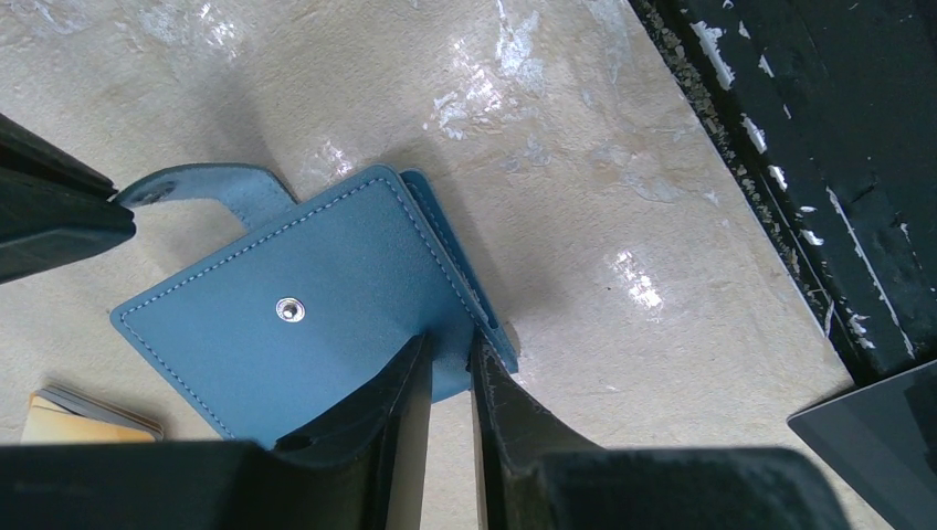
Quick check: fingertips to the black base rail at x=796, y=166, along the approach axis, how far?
2.1 centimetres
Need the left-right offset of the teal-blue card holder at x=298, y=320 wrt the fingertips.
4.6 centimetres left
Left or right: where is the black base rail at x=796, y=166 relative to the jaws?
Right
